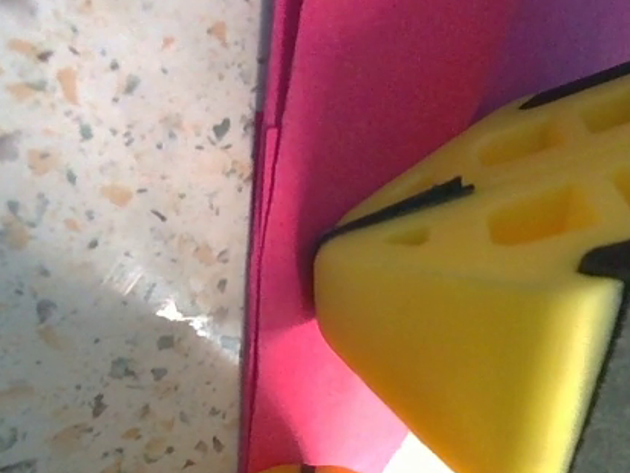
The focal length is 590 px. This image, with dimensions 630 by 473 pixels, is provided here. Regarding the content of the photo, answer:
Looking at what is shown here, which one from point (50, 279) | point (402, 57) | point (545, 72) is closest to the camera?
point (50, 279)

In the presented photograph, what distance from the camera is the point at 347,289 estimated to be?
74mm

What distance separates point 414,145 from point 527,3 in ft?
0.103

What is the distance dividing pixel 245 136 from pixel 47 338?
32 millimetres

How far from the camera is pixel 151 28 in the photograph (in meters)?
0.062

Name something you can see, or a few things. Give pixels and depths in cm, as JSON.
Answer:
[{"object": "sheet", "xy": [375, 101], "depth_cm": 8.1}]

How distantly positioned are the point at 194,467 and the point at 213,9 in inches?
2.26

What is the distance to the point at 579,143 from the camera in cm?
7.4

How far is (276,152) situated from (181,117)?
1.3 centimetres

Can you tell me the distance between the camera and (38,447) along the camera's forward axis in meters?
0.063

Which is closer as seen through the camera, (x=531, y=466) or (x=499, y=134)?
(x=531, y=466)

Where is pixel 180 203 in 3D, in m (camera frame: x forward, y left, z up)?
(0.068, 0.016, 0.004)

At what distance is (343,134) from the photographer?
79mm

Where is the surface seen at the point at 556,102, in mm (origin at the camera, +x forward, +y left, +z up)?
(86, -34, 19)

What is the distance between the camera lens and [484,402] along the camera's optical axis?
0.202 ft

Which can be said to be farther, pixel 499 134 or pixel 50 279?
pixel 499 134

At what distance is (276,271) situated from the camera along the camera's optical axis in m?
0.077

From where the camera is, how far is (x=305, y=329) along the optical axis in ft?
0.271
